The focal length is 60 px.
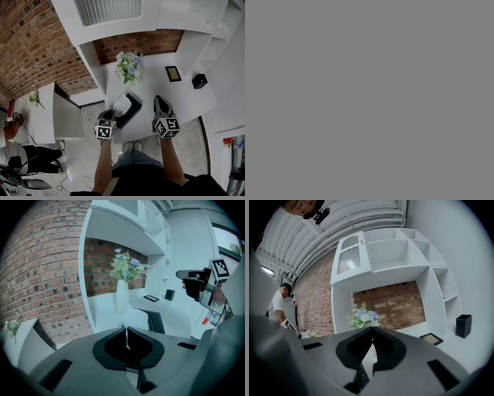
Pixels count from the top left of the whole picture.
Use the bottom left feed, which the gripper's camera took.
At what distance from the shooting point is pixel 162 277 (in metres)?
0.545

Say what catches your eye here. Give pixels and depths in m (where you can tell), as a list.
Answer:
- tissue [138, 316]
- box [156, 321]: 0.174 m

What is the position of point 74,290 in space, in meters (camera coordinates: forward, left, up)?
(0.360, 0.373, 0.058)

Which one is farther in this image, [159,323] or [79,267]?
[159,323]

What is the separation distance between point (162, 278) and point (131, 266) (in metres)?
0.502

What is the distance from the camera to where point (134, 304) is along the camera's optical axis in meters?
0.468

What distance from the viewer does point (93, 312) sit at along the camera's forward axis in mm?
348

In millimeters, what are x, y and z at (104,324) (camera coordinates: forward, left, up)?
(264, 96, -131)

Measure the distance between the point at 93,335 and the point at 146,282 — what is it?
0.778 m

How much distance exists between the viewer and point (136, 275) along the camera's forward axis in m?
0.243

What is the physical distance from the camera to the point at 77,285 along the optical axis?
1.202 ft

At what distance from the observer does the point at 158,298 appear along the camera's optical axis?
1.886 feet

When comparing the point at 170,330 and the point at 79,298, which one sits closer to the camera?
the point at 170,330

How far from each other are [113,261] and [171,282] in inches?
31.81

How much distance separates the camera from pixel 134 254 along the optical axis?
1.863 ft

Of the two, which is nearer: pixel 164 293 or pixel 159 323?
pixel 159 323

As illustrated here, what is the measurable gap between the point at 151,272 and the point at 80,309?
83.7 centimetres

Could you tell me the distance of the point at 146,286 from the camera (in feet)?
2.391
